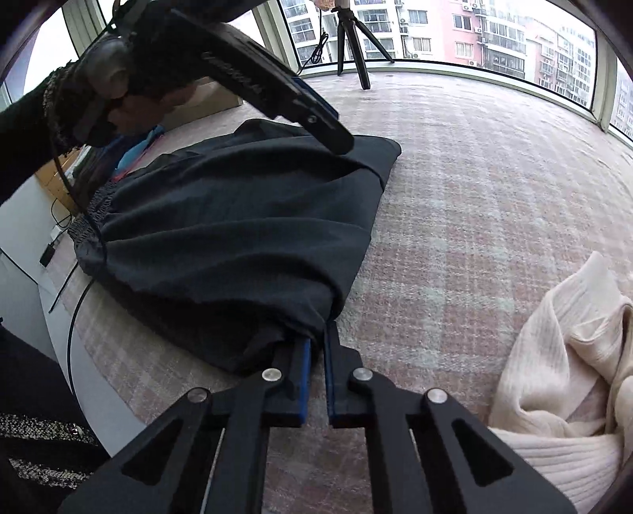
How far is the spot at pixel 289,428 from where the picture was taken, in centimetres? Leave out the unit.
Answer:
10.6
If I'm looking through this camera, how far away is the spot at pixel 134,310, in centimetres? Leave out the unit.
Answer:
16.6
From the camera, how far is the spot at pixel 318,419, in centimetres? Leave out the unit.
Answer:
10.6
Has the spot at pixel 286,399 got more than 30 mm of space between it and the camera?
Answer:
Yep.
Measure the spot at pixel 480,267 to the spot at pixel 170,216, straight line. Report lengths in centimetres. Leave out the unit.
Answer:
25.9
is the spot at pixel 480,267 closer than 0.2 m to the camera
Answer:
Yep.
